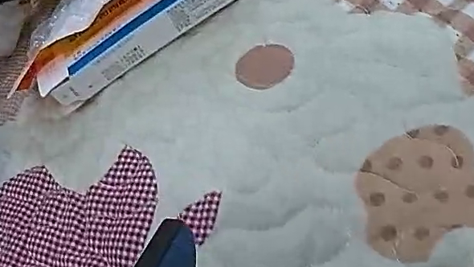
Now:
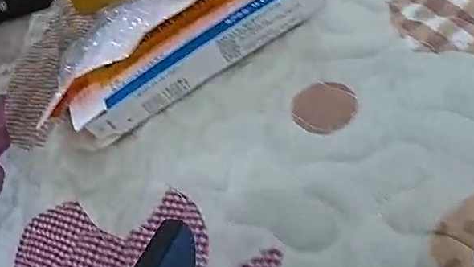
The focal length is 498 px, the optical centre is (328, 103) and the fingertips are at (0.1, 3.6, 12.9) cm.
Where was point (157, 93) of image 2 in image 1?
[115, 60]
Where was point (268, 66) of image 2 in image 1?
[215, 33]
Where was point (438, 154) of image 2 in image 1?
[366, 100]
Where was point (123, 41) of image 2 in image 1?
[84, 15]
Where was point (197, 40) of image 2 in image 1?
[150, 11]
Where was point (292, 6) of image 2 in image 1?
out of view
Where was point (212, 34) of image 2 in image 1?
[164, 5]
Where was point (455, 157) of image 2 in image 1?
[382, 103]
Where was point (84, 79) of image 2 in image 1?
[50, 51]
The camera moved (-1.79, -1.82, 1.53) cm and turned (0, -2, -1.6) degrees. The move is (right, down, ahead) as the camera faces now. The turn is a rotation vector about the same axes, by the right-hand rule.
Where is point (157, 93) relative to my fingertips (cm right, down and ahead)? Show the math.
Same point in image 1: (115, 60)
Lens distortion: too large to triangulate
Depth ≈ 20.5 cm
Right of the camera ≈ -7.4 cm
Down from the camera ≈ -0.4 cm
Offset = (right, down, depth) - fingertips = (-7.4, -0.4, 20.5) - (0.1, 3.6, 12.9) = (-7.5, -4.0, 7.6) cm
Between the fingers? no
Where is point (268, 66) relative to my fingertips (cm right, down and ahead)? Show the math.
Same point in image 1: (215, 33)
Lens distortion: small
With the camera's turn undone = (215, 33) rotated by (0, 2, 1.6) degrees = (235, 31)
Shift in y = 31 - 66 = -35 px
Pixels from centre = 31 - 103 = -72 px
Depth = (focal length · move down - pixels from centre · move ahead) / shift = (498 · (-1.82) - (-72) · 1.53) / (-35) = (-906.36 - (-110.16)) / (-35) = -796.2 / (-35) = 22.7 cm
Right of the camera = (x - centre x) · depth / focal length = (268 - 328) · 22.7 / 498 = -2.7 cm
Down from the camera = (y - centre y) · depth / focal length = (66 - 103) · 22.7 / 498 = -1.7 cm
Offset = (right, down, depth) - fingertips = (-2.7, -1.7, 22.7) - (0.1, 3.6, 12.9) = (-2.8, -5.3, 9.8) cm
Between the fingers? no
